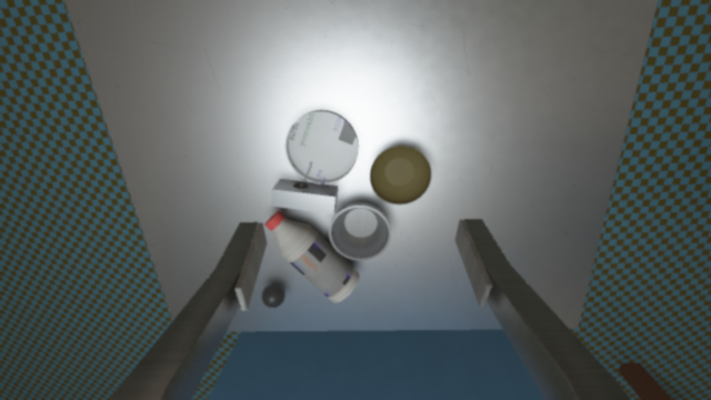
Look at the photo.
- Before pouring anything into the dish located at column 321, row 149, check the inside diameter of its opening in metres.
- 0.10 m
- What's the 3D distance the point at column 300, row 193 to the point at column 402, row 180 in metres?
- 0.15 m
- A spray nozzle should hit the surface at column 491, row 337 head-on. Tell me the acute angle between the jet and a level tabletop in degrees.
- 0 degrees
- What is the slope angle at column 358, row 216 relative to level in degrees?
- 0 degrees
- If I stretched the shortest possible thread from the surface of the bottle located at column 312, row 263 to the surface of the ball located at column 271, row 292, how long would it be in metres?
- 0.06 m
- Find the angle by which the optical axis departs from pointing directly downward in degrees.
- 23 degrees
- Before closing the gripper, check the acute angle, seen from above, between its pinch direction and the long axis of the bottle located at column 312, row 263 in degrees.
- 49 degrees
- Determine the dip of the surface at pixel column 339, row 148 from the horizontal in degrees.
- 0 degrees
